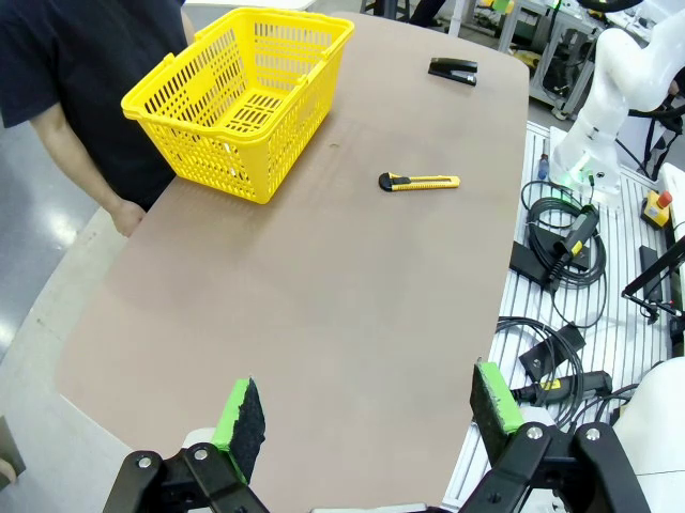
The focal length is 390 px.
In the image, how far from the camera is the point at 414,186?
64.6 centimetres

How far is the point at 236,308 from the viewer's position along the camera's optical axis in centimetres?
53.9

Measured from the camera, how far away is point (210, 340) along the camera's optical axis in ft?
1.686

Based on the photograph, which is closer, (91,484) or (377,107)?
(377,107)

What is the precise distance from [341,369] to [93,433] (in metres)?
1.272

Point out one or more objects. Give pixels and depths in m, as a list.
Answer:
- basket (242,96): 0.751 m
- table (321,288): 0.559 m

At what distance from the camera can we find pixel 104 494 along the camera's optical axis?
1052 mm

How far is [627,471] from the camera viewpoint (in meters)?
0.066

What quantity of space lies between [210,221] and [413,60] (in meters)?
0.640

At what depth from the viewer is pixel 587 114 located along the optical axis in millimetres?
751

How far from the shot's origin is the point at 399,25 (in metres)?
0.970

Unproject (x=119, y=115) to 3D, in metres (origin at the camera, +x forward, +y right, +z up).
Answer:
(0.629, -0.428, 0.278)

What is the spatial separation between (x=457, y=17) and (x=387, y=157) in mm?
1867

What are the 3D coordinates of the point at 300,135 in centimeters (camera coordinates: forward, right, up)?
(61.8, -6.7, 20.6)

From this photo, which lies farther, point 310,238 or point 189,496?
point 310,238

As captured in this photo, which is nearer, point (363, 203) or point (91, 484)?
point (363, 203)

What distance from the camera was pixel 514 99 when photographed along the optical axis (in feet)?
2.660

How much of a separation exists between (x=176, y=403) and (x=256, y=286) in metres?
0.204
